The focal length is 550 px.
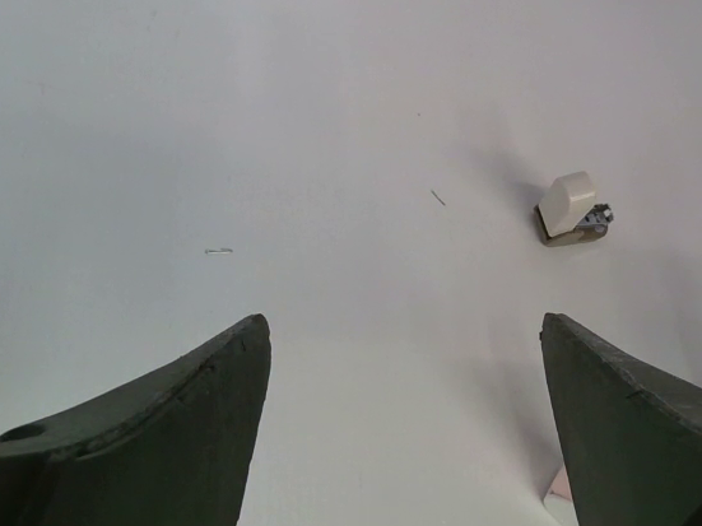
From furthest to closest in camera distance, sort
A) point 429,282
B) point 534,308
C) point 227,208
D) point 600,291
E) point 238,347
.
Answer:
point 600,291, point 534,308, point 429,282, point 227,208, point 238,347

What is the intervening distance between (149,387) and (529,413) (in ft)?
0.848

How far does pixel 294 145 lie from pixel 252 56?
59 mm

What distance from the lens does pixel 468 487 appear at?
0.279 meters

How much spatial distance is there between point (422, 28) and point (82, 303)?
279 mm

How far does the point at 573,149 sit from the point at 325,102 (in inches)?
7.66

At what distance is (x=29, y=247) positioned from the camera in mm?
247

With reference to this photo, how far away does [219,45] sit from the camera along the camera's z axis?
31.6 centimetres

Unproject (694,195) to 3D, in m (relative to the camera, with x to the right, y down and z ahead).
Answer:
(0.293, -0.058, 0.437)

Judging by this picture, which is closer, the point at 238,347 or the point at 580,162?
the point at 238,347

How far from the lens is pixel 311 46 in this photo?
34.0 cm

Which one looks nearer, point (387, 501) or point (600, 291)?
point (387, 501)

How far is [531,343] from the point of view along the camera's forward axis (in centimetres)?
32.5

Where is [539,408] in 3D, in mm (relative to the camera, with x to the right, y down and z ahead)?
(110, 85, 311)

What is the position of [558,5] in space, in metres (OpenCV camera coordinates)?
(0.179, -0.222, 0.455)

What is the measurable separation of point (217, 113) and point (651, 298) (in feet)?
1.033

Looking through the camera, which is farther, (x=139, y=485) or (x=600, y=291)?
(x=600, y=291)

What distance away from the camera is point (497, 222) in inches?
13.63

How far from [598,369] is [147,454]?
7.9 centimetres

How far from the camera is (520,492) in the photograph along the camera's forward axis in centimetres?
28.8

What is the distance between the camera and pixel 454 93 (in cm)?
37.1

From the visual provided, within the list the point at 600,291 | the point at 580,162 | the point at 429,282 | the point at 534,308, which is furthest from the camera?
the point at 580,162

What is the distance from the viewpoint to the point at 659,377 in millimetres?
93
